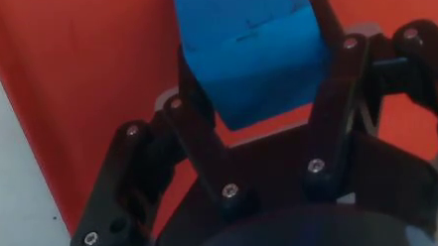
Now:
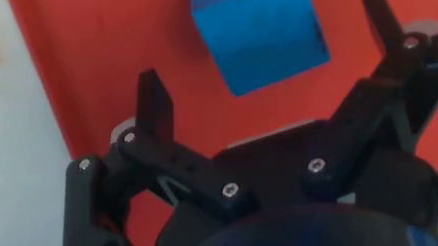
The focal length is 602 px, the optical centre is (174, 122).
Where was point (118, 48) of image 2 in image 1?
[93, 61]
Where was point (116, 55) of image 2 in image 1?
[91, 69]
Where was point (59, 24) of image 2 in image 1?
[27, 37]
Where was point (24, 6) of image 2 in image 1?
out of view
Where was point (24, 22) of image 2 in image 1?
out of view
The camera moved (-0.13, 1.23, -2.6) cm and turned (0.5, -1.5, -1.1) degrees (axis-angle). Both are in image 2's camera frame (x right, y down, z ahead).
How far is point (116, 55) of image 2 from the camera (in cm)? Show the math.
Match in image 1: (91, 69)
Lens distortion: small
Without the rotation = (91, 69) rotated by (-0.5, 1.5, 1.1) degrees = (108, 73)
Shift in y = 73 - 55 = 18 px
Pixels from centre = 73 - 122 = -49 px
Depth = (focal length * move down - pixels from centre * move ahead) / shift = (602 * 1.23 - (-49) * (-2.6)) / 18 = (740.46 - 127.4) / 18 = 613.06 / 18 = 34.1 cm
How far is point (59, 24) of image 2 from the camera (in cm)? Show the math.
Match in image 1: (27, 37)
Lens distortion: small
Without the rotation = (27, 37) rotated by (-0.5, 1.5, 1.1) degrees = (45, 40)
Shift in y = 40 - 24 = 16 px
Pixels from centre = 40 - 122 = -82 px
Depth = (focal length * move down - pixels from centre * move ahead) / shift = (602 * 1.23 - (-82) * (-2.6)) / 16 = (740.46 - 213.2) / 16 = 527.26 / 16 = 33.0 cm
